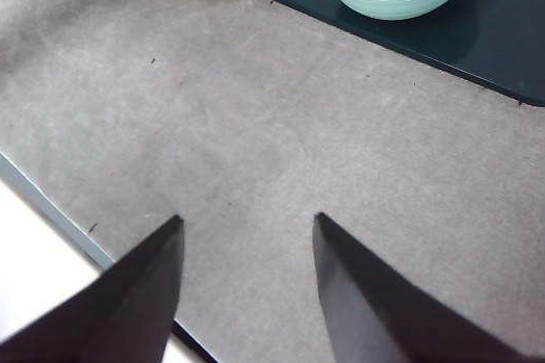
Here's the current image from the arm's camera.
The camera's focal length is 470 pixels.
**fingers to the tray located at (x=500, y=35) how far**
11.5 inches

